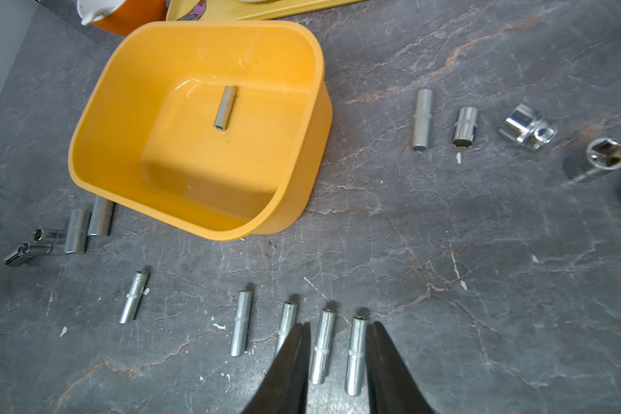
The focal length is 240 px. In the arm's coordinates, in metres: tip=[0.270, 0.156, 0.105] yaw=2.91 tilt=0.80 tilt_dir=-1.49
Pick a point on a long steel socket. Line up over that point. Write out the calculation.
Long steel socket: at (239, 339)
Where the gripper would land: (376, 306)
Error right in the picture ~ -0.112 m
Error up in the picture ~ -0.029 m
Picture right, in the arm's axes = (cos(yaw), sin(yaw)) = (cos(2.91), sin(2.91)) = (-0.973, 0.230)
Picture up, in the arm's axes = (-sin(yaw), cos(yaw)) = (-0.230, -0.973)
Move = error right * picture right + error up * picture up = -0.112 * (-0.973, 0.230) + (-0.029) * (-0.230, -0.973) = (0.116, 0.002) m
Goal = tip + move = (0.270, 0.156) + (0.116, 0.002) = (0.386, 0.158) m
Length of the move = sqrt(0.116**2 + 0.002**2) = 0.116 m
Lined up already (within 0.02 m)? 0.116 >= 0.02, so no
